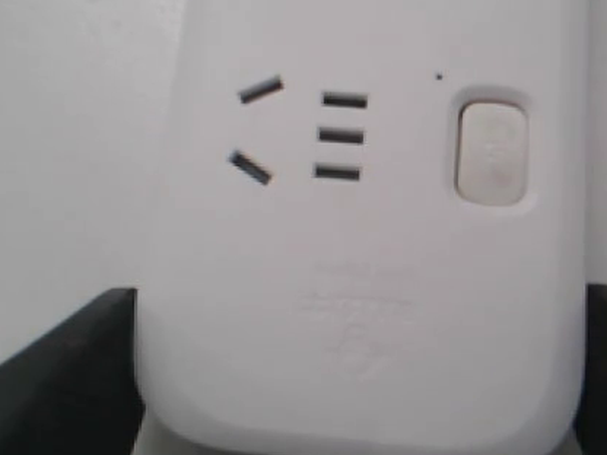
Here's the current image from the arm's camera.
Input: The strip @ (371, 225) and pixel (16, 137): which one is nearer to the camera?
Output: The strip @ (371, 225)
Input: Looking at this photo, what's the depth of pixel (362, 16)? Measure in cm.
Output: 12.1cm
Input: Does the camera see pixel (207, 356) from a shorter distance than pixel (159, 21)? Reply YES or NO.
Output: YES
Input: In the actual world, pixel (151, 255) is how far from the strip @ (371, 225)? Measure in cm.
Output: 3.5cm
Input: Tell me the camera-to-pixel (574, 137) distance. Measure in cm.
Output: 11.6cm
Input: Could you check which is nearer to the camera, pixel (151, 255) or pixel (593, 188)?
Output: Pixel (151, 255)
